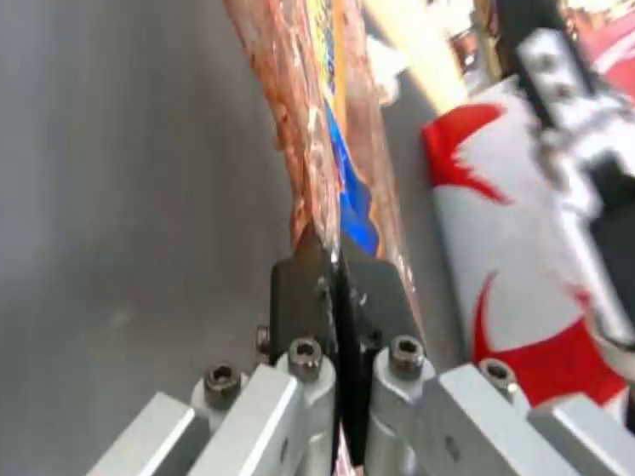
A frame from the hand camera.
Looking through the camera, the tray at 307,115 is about 5 inches away.
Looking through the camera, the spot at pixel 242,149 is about 8 inches away.
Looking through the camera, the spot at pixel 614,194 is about 6 inches away.
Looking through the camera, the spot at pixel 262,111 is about 9 inches away.
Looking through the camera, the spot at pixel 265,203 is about 8 inches away.
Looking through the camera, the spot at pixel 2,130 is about 4 inches away.
